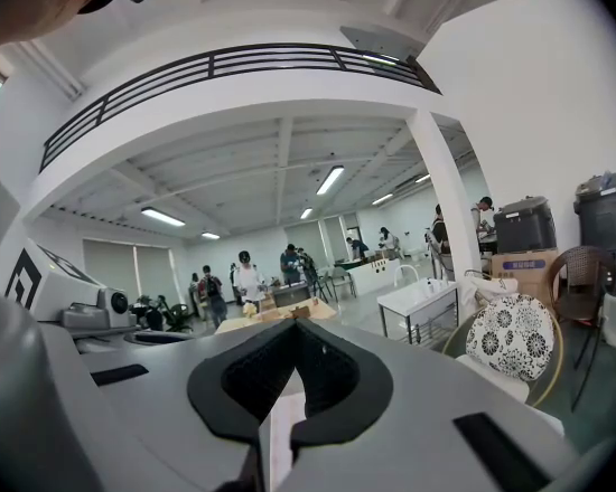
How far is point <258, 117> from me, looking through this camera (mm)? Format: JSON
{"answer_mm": 1136}

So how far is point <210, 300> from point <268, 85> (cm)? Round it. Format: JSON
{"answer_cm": 333}

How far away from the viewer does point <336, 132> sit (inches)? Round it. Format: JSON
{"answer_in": 76}

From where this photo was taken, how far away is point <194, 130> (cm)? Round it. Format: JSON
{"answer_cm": 100}

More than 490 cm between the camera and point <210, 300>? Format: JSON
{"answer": false}

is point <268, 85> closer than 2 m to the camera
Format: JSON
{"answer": true}

